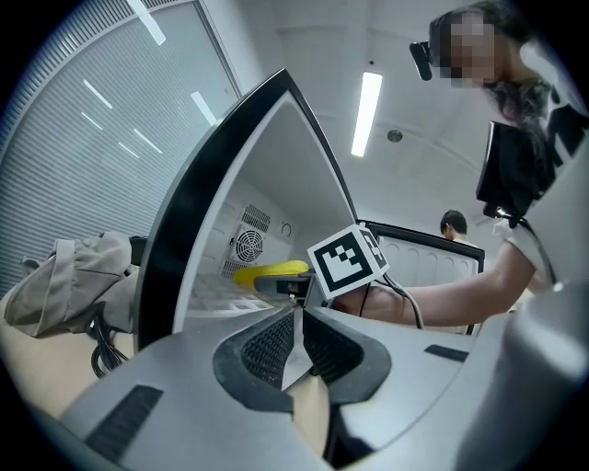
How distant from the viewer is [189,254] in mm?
70

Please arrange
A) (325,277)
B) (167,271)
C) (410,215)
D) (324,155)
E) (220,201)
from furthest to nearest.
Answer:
(410,215) → (324,155) → (325,277) → (220,201) → (167,271)

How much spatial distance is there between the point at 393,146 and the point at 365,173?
0.810 metres

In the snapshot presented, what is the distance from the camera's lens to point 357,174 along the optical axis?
2.824 m

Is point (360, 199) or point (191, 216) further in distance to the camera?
point (360, 199)

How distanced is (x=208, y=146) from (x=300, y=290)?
0.609 ft

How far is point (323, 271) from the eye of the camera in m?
0.154

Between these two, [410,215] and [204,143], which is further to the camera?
[410,215]

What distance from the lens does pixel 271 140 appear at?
16.5cm

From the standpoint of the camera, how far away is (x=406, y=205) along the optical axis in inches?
97.48

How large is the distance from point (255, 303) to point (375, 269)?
171 millimetres

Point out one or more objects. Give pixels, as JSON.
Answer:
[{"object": "corn", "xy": [271, 271]}]

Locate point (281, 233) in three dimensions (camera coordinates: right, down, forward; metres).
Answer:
(-0.046, -0.009, 0.433)

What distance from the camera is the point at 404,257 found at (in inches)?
12.47

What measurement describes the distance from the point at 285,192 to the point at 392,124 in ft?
9.429

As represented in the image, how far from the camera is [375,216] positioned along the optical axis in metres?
2.696

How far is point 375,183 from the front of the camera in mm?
2808

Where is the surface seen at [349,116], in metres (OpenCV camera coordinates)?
(0.909, -2.040, 1.842)
